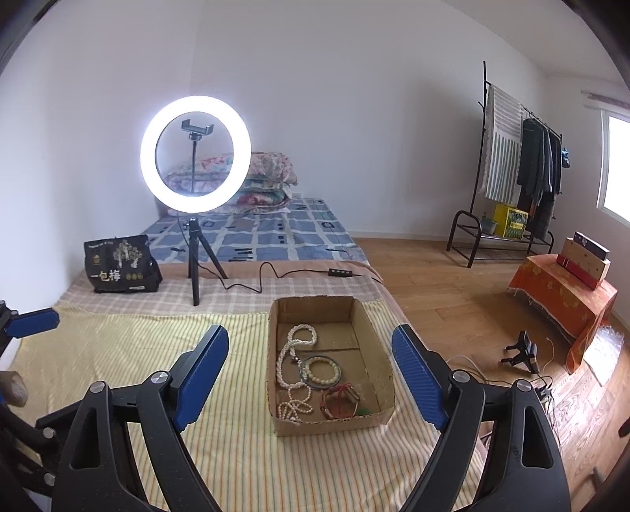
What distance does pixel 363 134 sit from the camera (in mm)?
1534

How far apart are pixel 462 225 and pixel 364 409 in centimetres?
198.7

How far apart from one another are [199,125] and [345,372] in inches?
21.32

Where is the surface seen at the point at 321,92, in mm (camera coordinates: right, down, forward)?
(80, -1163, 1373)

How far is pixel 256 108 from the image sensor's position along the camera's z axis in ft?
4.508

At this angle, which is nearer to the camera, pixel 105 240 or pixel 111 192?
pixel 105 240

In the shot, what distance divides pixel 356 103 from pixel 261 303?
156.4cm

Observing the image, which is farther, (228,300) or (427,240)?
(427,240)

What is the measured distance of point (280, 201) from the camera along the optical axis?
1.235 meters

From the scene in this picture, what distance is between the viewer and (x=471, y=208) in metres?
1.478

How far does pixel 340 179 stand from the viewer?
1674 millimetres

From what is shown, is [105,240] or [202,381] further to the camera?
[105,240]

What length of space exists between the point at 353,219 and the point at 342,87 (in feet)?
3.299

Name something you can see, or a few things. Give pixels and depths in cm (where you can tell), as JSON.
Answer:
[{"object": "lit ring light", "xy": [196, 154]}, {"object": "wooden floor", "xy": [453, 284], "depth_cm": 129.9}, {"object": "clothes rack", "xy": [524, 173]}, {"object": "low bed", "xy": [276, 232], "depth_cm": 100.5}]

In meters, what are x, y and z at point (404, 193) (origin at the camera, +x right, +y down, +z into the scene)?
(0.750, -0.546, 1.769)

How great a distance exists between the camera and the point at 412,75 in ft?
4.346

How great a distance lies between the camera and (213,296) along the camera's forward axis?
54.4 cm

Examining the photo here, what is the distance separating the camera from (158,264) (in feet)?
2.143
